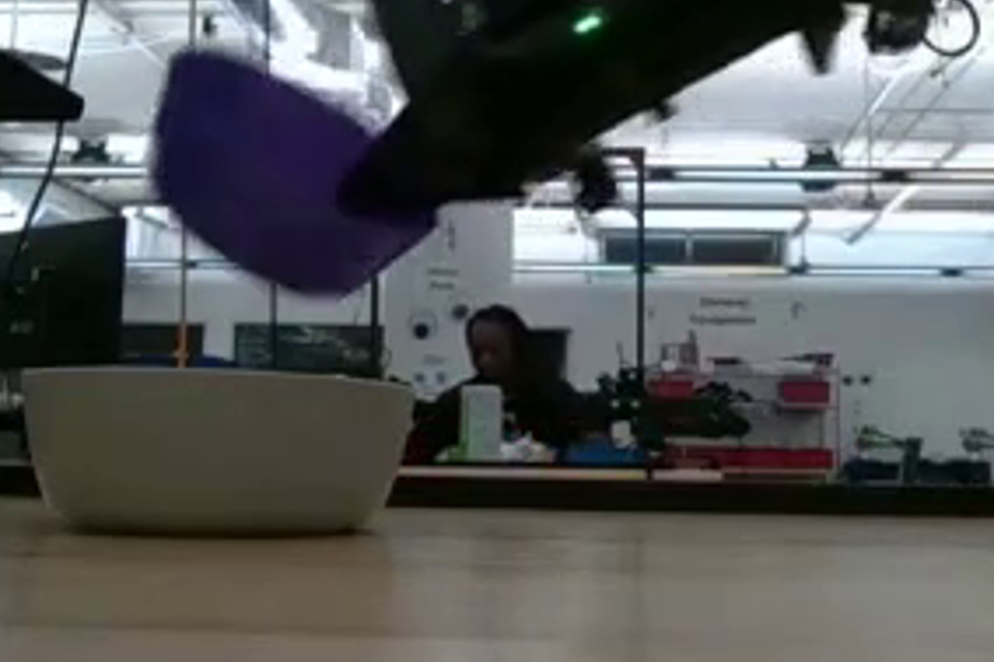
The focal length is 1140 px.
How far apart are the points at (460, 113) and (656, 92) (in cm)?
9.0
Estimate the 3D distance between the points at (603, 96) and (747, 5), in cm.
6.4
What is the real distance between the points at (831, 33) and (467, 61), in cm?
13.8
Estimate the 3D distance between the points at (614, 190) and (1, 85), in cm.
26.7
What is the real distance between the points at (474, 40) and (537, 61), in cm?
4.5
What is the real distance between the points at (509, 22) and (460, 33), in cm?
6.8
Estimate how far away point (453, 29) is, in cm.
39.0
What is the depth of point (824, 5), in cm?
42.1
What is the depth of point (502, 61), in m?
0.45
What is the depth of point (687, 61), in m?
0.44
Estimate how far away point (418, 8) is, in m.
0.39
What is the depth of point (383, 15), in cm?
39.5
